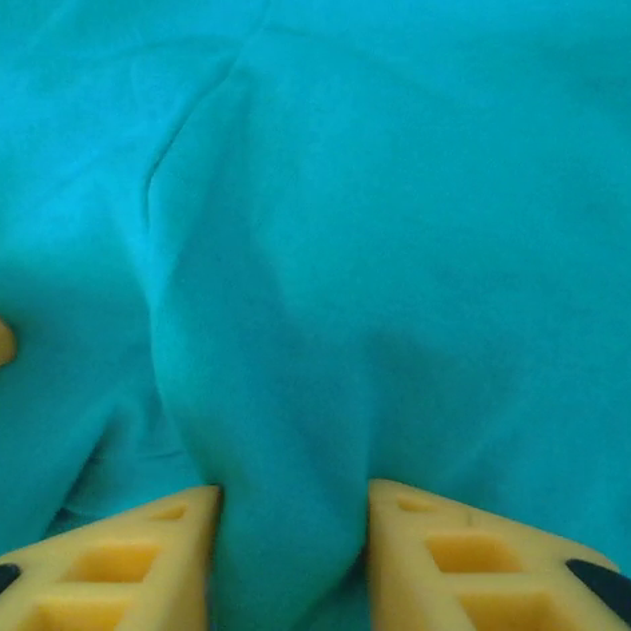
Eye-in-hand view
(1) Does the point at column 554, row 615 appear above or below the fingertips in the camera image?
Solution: below
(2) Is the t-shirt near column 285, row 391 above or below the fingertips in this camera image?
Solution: above
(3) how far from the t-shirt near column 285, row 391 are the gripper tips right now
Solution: 2 centimeters
